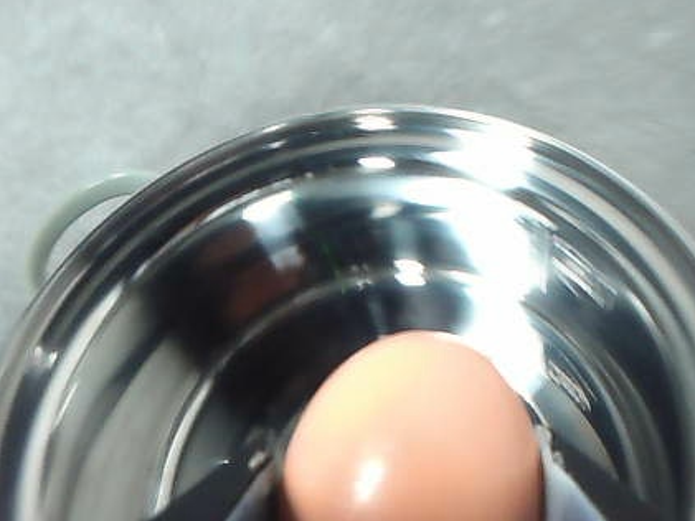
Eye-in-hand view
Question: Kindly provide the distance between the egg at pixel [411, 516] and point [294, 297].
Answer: about 20.1 cm

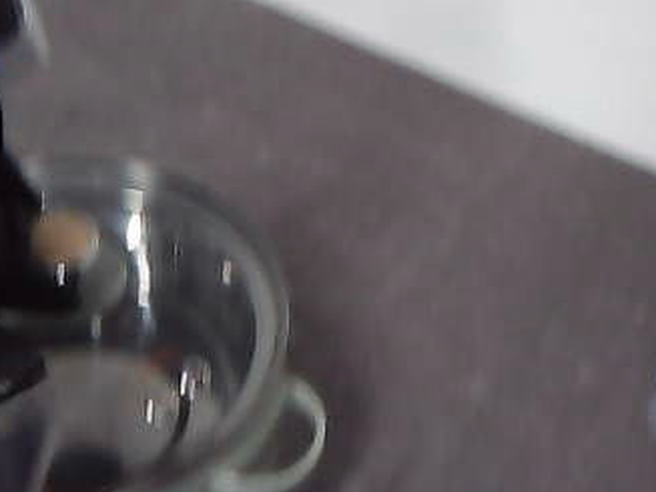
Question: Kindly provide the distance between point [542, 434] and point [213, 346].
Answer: about 24.2 cm

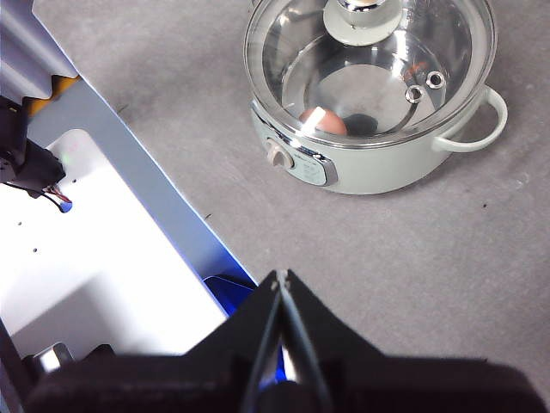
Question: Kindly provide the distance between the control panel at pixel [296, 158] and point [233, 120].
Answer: about 17.8 cm

